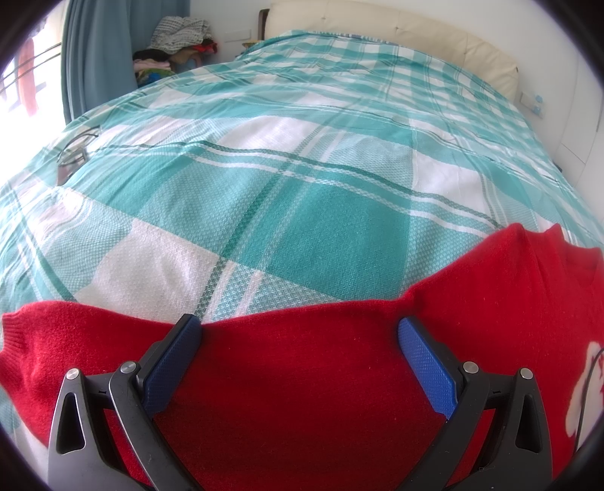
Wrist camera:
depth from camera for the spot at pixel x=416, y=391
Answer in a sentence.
The distance between the camera and the spot at pixel x=416, y=391 comes out to 71 millimetres.

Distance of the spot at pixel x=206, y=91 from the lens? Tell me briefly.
The depth of the spot at pixel x=206, y=91 is 382 millimetres.

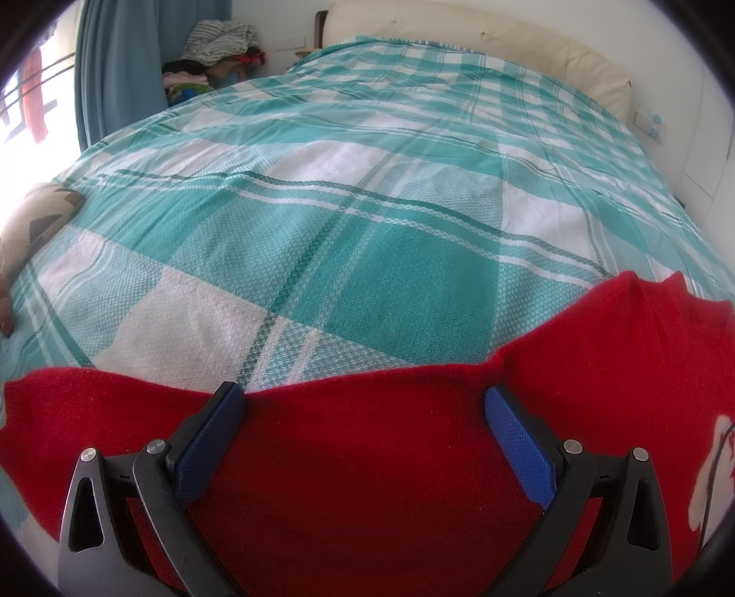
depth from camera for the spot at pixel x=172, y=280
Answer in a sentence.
The distance between the camera and the spot at pixel x=172, y=280 comes out to 123 millimetres.

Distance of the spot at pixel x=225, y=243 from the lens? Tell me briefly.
The depth of the spot at pixel x=225, y=243 is 139 millimetres.

